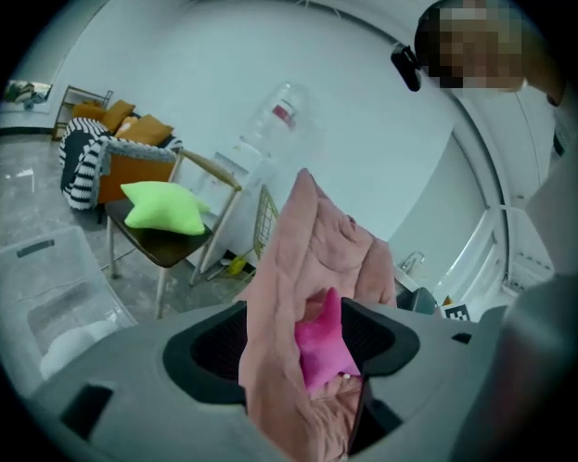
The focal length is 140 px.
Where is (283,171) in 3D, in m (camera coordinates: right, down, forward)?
(-0.038, -0.410, 0.918)

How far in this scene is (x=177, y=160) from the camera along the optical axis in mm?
533

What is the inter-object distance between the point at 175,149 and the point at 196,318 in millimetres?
1376

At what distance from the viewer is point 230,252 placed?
3.613 ft

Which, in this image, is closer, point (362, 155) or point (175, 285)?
point (175, 285)

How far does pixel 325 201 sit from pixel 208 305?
823mm

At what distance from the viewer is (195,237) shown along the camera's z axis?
1.694 feet

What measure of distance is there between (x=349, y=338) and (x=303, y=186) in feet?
1.24

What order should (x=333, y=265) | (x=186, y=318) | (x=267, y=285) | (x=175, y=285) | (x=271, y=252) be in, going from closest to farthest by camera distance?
(x=186, y=318) < (x=267, y=285) < (x=271, y=252) < (x=333, y=265) < (x=175, y=285)

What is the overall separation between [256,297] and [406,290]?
0.79m

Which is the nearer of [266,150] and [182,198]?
[182,198]

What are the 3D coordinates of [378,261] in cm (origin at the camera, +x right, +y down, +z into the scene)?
(41.9, 14.2, 58.9)

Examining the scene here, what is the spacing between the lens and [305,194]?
1.289 ft

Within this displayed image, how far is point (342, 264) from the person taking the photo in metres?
0.54

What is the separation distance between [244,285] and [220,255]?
0.29 metres

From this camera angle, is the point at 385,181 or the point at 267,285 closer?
the point at 267,285

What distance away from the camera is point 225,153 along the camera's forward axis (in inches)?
25.66

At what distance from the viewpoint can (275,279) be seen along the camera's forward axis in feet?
0.76

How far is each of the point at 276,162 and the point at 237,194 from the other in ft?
1.43

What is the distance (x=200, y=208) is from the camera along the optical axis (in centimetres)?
53.5

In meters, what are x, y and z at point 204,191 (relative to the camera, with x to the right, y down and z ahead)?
(-0.489, -0.229, 0.731)

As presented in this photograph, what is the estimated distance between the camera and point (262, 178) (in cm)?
82.9

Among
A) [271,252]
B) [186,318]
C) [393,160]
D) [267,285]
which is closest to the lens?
[186,318]
